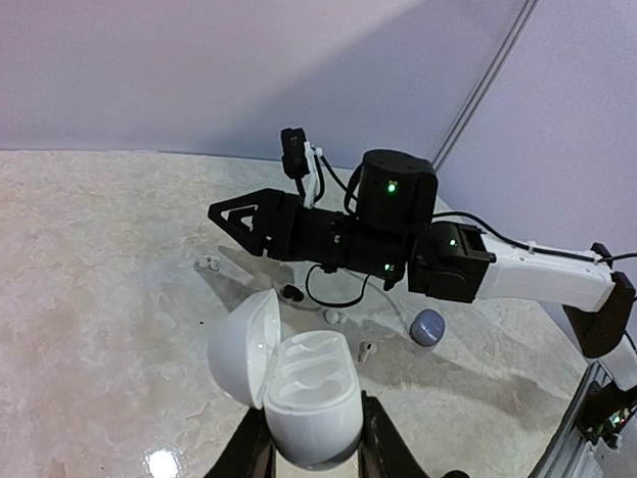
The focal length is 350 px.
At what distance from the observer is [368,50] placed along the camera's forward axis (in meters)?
0.630

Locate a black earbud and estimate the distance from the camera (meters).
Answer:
(291, 292), 0.429 meters

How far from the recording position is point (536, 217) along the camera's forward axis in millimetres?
783

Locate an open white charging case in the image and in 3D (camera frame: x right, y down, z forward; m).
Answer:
(298, 385), at (-0.005, 0.034, 0.076)

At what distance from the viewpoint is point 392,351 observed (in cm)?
42.7

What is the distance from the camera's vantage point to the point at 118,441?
8.58 inches

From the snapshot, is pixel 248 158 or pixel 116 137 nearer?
pixel 116 137

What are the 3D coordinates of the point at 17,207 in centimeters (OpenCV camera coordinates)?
(-38.2, -3.8, 32.7)

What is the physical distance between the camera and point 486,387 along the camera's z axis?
439 mm

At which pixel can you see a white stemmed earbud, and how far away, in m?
(366, 350), 0.406 m

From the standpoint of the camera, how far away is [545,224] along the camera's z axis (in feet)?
2.500

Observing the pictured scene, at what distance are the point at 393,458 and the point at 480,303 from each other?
2.029 feet

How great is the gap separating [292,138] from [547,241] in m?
0.743

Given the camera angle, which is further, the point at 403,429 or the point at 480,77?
the point at 480,77

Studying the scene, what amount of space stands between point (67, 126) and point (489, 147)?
1000mm

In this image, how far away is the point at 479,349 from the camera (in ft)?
1.643

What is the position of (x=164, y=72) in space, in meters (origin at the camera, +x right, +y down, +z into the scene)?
(-0.245, -0.265, 0.473)

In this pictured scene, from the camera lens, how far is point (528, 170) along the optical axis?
0.795 meters

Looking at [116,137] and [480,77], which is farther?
[480,77]

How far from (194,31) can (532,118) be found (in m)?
0.826
